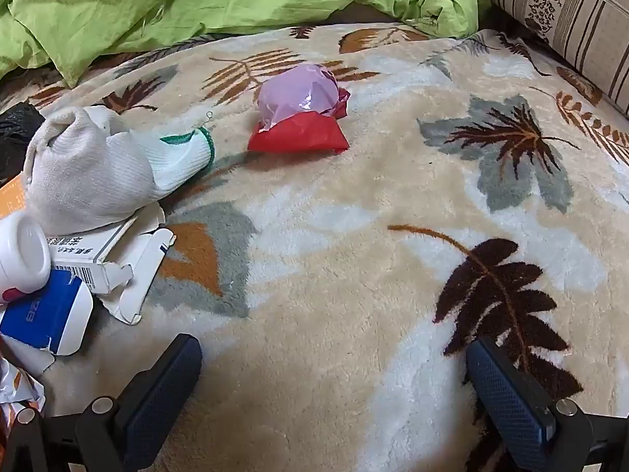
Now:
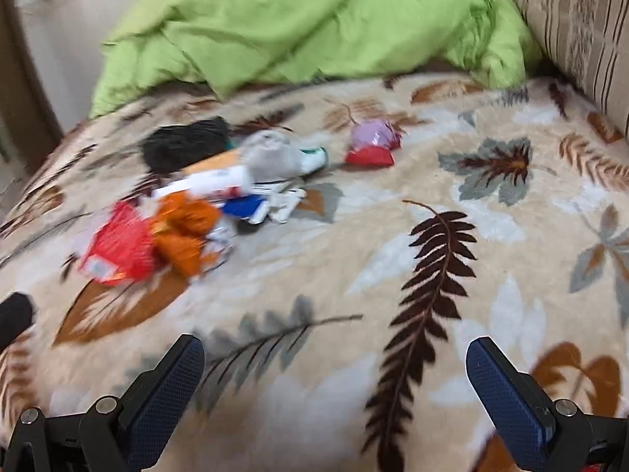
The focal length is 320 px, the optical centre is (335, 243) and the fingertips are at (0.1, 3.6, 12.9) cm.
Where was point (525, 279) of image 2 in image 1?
out of view
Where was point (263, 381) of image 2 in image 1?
out of view
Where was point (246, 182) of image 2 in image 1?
[24, 255]
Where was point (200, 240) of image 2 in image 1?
out of view
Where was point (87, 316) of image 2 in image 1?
out of view
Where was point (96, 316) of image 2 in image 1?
out of view
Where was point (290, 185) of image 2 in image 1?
[137, 226]
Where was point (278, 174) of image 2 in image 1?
[102, 212]
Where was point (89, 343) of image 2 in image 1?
out of view
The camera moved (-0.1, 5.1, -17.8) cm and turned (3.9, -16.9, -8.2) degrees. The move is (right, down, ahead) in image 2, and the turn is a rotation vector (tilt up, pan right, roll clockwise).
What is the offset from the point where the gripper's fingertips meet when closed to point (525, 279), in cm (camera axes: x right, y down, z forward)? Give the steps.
Same point in image 1: out of view, so can't triangulate
Depth by eye ≈ 22.2 cm
Right of the camera ≈ 15.3 cm
Down from the camera ≈ 2.9 cm
From the fingertips = (right, down, depth) - fingertips = (15.3, 2.9, 22.2) - (0.1, 3.6, 12.9) = (15.2, -0.7, 9.3) cm
Between the fingers? no
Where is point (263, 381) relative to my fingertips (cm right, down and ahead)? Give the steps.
Same point in image 1: out of view, so can't triangulate
Depth by eye ≈ 19.3 cm
Right of the camera ≈ -4.7 cm
Down from the camera ≈ 9.1 cm
From the fingertips = (right, down, depth) - fingertips = (-4.7, 9.1, 19.3) - (0.1, 3.6, 12.9) = (-4.8, 5.5, 6.4) cm
Between the fingers? no
